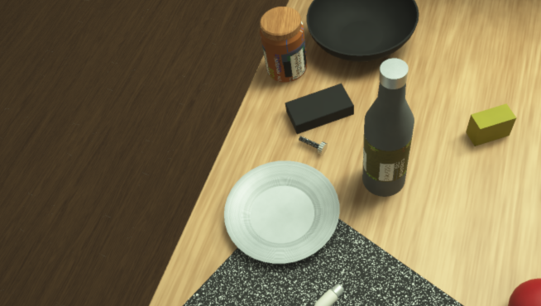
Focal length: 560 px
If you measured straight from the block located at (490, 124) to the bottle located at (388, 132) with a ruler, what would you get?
Approx. 20.2 centimeters
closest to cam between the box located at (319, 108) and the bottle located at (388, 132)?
The bottle
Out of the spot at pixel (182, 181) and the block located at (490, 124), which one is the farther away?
The spot at pixel (182, 181)
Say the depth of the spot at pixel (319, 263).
Approx. 73.6 centimeters
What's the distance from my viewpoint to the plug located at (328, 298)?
Approx. 69.2 centimeters
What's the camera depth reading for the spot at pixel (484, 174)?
Approx. 78.4 centimeters
